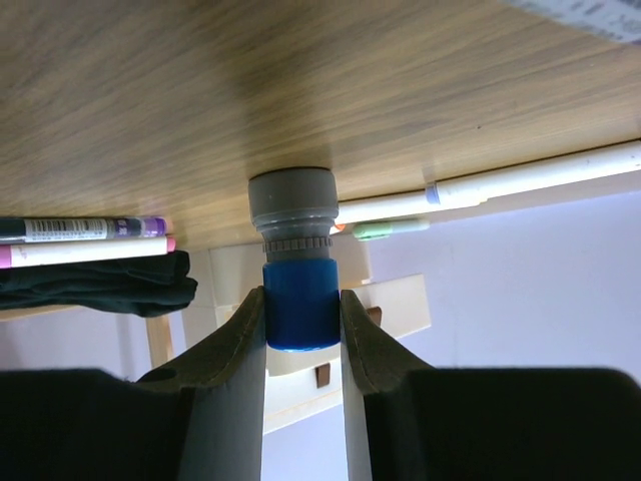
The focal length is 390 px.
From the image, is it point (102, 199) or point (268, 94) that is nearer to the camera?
point (268, 94)

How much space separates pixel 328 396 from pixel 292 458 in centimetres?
39.0

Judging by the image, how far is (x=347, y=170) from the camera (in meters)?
0.150

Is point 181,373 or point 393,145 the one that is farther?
point 393,145

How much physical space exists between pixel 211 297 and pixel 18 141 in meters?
0.454

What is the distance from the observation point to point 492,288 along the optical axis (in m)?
0.683

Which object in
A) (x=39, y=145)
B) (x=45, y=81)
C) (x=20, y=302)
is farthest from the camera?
(x=20, y=302)

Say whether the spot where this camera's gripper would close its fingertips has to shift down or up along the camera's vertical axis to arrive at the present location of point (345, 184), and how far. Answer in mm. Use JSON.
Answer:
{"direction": "up", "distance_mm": 46}

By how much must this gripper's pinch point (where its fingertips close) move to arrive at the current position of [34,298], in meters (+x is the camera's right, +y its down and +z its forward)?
(-0.222, 0.024, 0.158)

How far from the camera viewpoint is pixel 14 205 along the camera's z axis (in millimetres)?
132

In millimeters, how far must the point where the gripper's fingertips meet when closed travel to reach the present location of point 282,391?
429

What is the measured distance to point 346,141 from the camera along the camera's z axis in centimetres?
11.1

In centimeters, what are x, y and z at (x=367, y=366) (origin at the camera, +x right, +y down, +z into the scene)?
(0.8, 2.4, 7.5)

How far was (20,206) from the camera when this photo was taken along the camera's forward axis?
0.135 m

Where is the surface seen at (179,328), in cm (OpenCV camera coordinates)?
(-29.5, 17.6, 80.6)

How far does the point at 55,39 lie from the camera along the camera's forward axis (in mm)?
49

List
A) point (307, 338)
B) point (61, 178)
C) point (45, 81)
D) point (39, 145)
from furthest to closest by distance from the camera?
point (307, 338) > point (61, 178) > point (39, 145) > point (45, 81)

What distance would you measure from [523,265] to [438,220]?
0.178 meters

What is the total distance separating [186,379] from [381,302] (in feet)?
1.472

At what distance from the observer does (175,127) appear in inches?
3.28

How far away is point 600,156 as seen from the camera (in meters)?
0.170

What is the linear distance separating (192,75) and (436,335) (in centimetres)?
73.3

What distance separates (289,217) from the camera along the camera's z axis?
0.131 meters

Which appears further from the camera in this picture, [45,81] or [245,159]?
[245,159]

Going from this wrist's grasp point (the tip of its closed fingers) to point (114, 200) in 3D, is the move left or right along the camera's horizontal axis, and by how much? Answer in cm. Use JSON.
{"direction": "left", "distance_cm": 7.2}

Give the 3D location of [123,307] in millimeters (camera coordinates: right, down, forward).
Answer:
(-207, 67, 406)

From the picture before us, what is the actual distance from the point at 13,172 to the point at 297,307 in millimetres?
86
